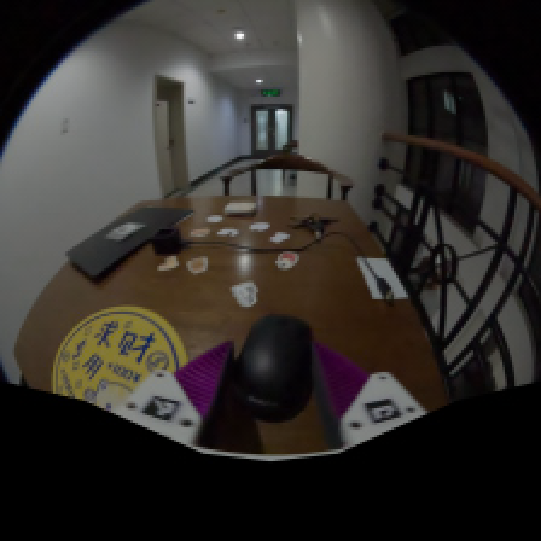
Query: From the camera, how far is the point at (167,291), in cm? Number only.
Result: 27.2
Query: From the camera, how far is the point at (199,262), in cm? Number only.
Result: 32.9
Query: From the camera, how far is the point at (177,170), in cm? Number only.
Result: 315.2
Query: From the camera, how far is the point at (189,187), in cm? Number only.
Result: 338.7
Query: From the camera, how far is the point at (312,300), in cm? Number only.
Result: 26.3
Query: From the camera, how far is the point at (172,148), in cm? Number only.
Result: 289.5
